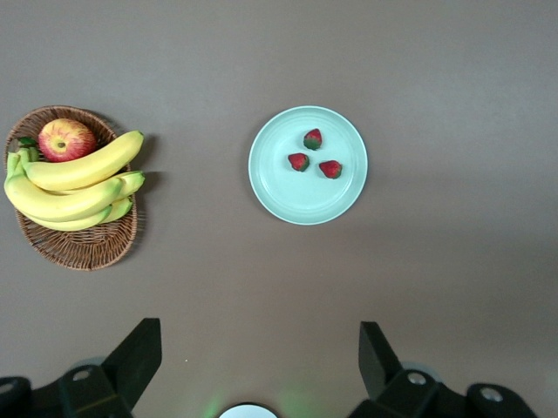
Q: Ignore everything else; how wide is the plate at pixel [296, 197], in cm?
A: It measures about 20.0 centimeters.
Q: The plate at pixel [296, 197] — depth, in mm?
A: The camera is 594 millimeters from the plate at pixel [296, 197].
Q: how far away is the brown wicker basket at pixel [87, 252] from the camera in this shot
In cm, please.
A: Close to 60.2 centimeters.
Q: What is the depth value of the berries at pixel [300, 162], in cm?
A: Close to 55.4 centimeters.
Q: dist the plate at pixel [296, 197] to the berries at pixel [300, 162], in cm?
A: They're about 6.8 centimeters apart.
